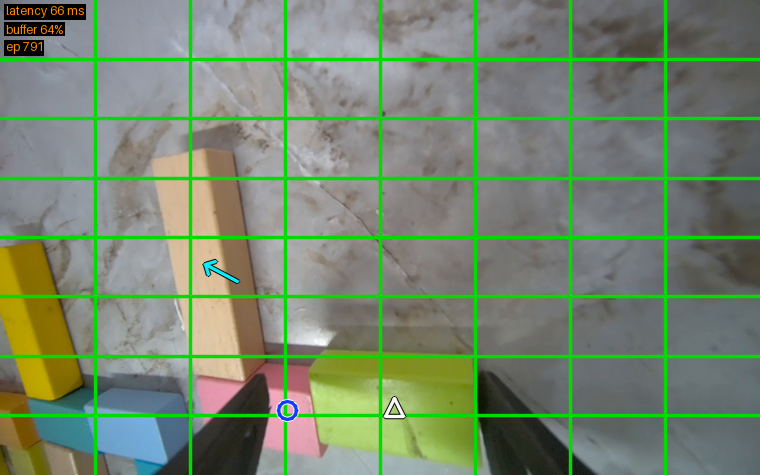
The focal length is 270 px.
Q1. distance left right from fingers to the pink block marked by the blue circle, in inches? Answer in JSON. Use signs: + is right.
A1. {"right_in": -1.4}

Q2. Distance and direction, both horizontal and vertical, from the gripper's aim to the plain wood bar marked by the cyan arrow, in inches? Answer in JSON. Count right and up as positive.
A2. {"right_in": -2.7, "up_in": 1.2}

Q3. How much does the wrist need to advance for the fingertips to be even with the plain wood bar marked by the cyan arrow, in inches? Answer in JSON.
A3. {"estimate_in": 1.1}

